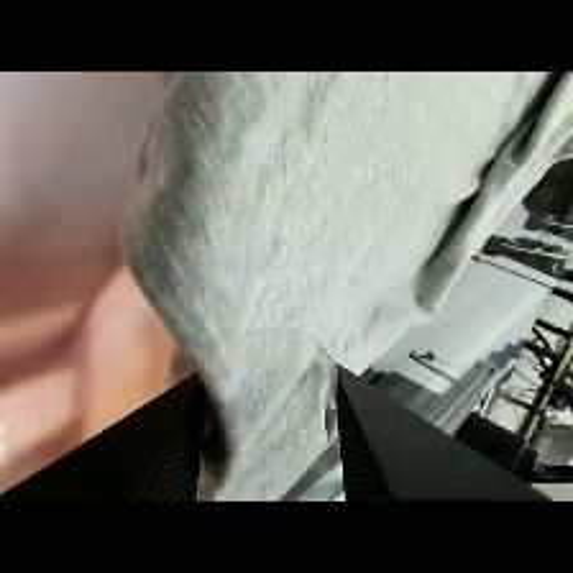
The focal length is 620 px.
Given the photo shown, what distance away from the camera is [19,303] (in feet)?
0.46

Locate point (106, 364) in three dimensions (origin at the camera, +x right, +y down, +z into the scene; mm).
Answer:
(-46, 19, 174)

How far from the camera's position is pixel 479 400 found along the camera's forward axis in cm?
79.4

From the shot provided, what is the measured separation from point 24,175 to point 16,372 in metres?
0.05

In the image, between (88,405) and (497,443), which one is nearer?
(88,405)

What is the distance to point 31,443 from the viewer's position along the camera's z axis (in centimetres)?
16.3

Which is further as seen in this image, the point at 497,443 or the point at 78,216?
the point at 497,443

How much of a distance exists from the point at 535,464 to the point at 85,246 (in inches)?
26.80

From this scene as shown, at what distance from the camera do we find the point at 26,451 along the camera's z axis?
6.39 inches

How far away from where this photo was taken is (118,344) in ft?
0.57

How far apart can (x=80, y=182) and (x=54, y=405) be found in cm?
6.2

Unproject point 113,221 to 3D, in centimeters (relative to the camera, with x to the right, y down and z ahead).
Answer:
(-3.8, -1.9, 15.3)

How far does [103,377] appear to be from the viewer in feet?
0.58

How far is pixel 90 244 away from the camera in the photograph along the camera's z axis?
150mm

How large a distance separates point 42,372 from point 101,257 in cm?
3.3

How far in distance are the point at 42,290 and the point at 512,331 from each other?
808 mm

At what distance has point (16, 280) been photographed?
137 mm

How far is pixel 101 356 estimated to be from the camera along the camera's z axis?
171 millimetres

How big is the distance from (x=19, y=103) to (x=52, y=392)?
0.08m

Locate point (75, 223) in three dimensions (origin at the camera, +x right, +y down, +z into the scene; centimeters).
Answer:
(-4.5, -1.7, 14.3)

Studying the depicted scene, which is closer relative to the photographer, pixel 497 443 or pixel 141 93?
pixel 141 93
